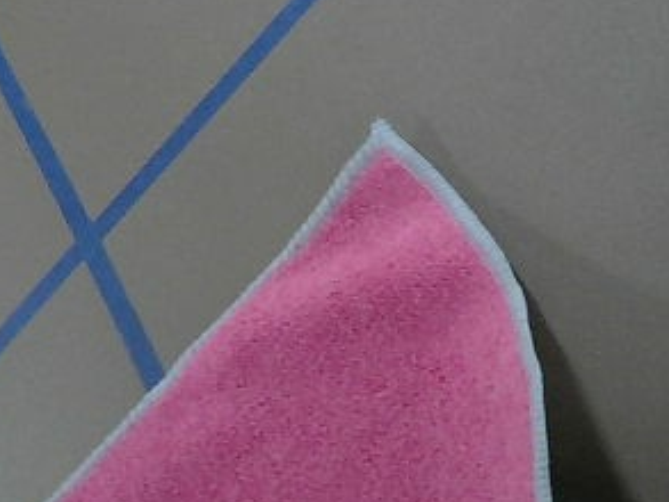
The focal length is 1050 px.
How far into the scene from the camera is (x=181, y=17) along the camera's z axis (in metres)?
0.426

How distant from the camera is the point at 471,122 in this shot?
1.071 feet

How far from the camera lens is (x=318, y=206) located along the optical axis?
1.169ft

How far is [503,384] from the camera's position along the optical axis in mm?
292

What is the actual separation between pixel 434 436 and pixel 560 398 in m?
0.038

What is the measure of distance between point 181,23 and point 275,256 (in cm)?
11.9

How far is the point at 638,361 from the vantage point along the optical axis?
274mm

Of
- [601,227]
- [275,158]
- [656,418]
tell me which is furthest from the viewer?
[275,158]

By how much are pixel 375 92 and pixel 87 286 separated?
14.1 cm

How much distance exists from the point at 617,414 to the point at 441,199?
8.7 centimetres

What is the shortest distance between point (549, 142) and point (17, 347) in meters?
0.235

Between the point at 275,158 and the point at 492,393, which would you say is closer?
the point at 492,393

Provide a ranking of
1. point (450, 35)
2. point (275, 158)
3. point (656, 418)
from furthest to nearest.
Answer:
point (275, 158)
point (450, 35)
point (656, 418)

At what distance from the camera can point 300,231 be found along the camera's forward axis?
0.352m

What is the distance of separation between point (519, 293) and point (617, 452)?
53mm

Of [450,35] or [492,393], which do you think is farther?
[450,35]

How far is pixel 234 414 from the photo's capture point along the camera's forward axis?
34.2 cm

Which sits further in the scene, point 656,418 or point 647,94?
point 647,94

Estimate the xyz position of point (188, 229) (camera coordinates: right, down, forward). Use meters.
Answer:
(-0.052, -0.008, 0.391)

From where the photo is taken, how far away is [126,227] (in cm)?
41.2

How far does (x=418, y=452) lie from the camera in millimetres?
298

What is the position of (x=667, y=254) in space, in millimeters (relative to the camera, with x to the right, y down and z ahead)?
(89, 1, 276)

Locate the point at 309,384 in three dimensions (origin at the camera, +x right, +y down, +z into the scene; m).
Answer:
(-0.007, 0.041, 0.326)
